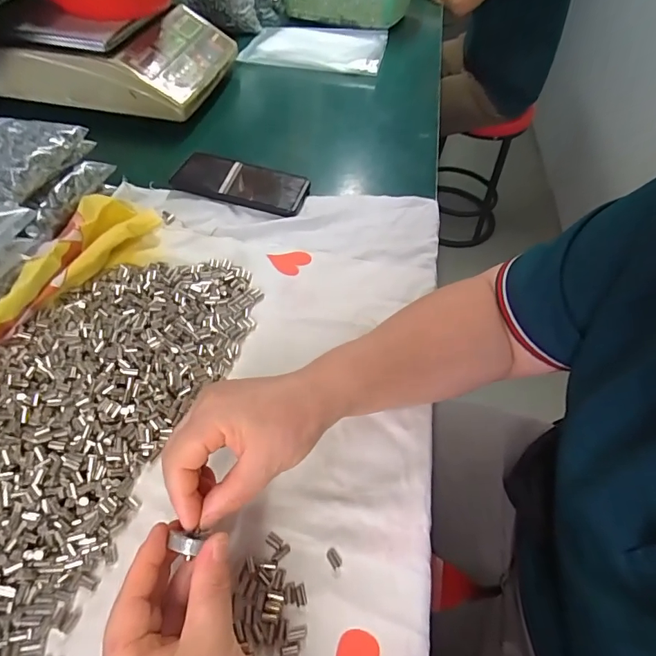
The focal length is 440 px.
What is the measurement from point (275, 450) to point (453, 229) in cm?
154.6

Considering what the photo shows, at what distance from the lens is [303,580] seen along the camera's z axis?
28.3cm

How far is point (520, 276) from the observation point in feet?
1.129

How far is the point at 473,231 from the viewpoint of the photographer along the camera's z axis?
1.655 metres

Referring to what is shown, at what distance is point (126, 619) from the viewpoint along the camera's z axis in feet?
0.685

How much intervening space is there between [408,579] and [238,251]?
347 millimetres

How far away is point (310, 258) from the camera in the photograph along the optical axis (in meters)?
0.475

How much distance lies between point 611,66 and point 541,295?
1.626m

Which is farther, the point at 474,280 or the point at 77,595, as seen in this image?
the point at 474,280

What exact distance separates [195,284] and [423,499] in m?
0.289

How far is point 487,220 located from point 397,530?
1.558 meters

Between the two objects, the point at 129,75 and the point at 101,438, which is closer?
the point at 101,438

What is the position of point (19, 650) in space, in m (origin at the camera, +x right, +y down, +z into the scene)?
(-0.179, 0.187, 0.250)

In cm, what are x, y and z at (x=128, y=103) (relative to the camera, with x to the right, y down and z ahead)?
(-28.4, -32.0, 61.6)

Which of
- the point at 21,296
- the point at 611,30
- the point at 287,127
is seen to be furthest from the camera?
the point at 611,30

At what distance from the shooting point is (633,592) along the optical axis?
0.230 metres

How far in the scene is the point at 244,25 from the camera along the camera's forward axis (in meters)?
0.879

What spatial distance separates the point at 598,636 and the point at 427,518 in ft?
0.365

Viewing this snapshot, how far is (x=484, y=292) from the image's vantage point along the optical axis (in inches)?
14.69

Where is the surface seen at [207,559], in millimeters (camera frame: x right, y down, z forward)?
(-63, 122, 229)

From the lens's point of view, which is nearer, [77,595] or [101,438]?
[77,595]

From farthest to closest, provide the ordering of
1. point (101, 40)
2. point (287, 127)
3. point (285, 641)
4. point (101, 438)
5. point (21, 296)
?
point (287, 127), point (101, 40), point (21, 296), point (101, 438), point (285, 641)

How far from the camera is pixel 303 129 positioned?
72.4 cm
